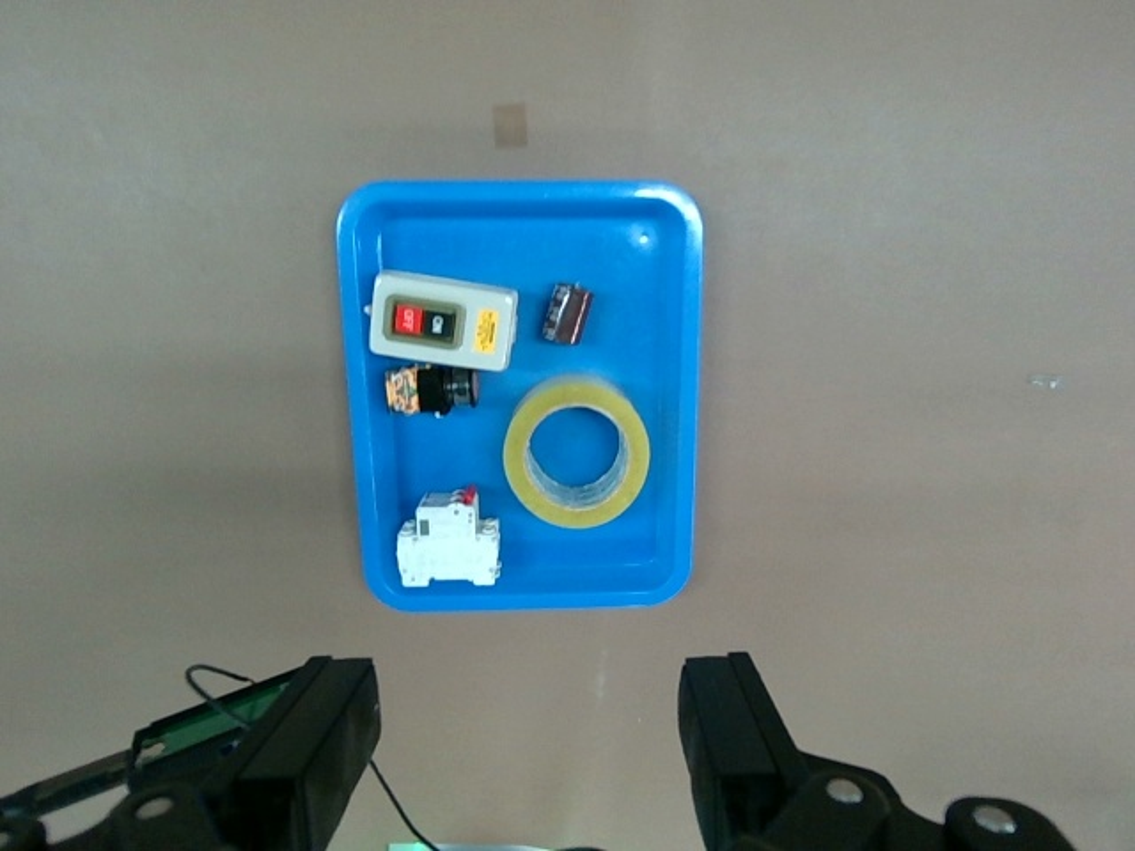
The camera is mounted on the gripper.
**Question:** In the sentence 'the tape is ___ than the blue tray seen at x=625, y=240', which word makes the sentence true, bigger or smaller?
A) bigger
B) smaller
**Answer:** B

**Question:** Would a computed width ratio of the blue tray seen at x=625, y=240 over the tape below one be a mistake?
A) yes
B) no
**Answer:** A

